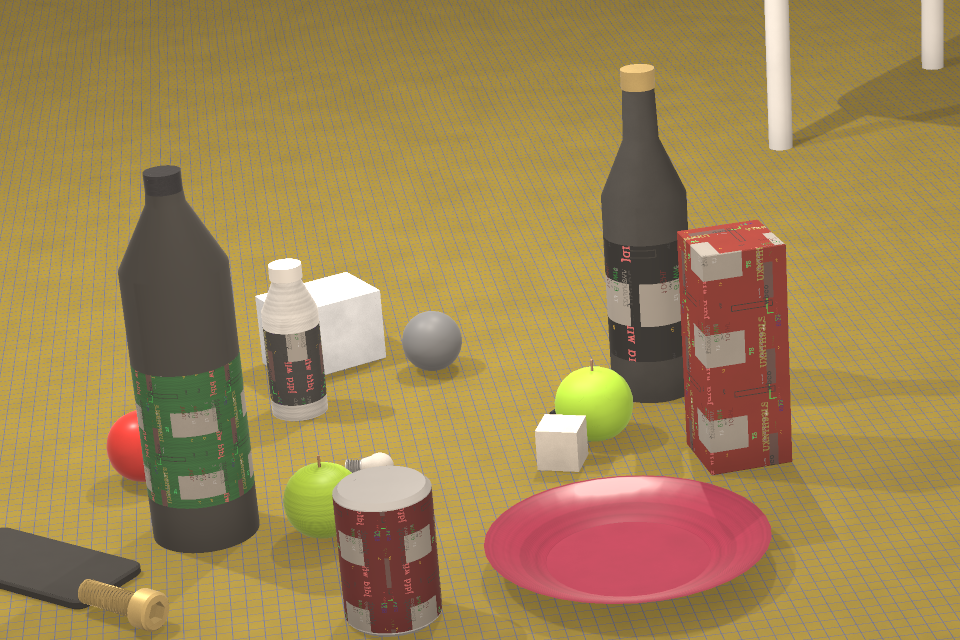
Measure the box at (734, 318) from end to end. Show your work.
Actual span ≈ 20.6 cm
Edges: (730, 224), (742, 469)
Apparent span = sqrt((742 - 730)^2 + (469 - 224)^2) = 245 px
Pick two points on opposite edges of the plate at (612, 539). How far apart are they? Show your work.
Actual span ≈ 22.2 cm
Edges: (484, 546), (770, 532)
Apparent span = sqrt((770 - 484)^2 + (546 - 532)^2) = 286 px
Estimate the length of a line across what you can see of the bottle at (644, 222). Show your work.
Actual span ≈ 30.7 cm
Edges: (637, 64), (653, 402)
Apparent span = sqrt((653 - 637)^2 + (402 - 64)^2) = 338 px
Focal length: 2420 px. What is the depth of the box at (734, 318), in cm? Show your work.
Depth = focal length * actual span / apparent span = 2420 * 20.6 / 245 = 203.5 cm
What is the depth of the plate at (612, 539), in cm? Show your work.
Depth = focal length * actual span / apparent span = 2420 * 22.2 / 286 = 187.8 cm
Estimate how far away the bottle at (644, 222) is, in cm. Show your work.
Depth = focal length * actual span / apparent span = 2420 * 30.7 / 338 = 219.8 cm
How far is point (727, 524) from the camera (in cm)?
190.8
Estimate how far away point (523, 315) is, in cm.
240.7
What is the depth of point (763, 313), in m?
1.984
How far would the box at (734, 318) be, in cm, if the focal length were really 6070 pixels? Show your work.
Depth = focal length * actual span / apparent span = 6070 * 20.6 / 245 = 510.4 cm
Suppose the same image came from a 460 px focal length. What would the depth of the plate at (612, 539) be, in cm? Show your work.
Depth = focal length * actual span / apparent span = 460 * 22.2 / 286 = 35.7 cm
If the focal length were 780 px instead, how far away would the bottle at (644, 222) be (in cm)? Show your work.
Depth = focal length * actual span / apparent span = 780 * 30.7 / 338 = 70.8 cm
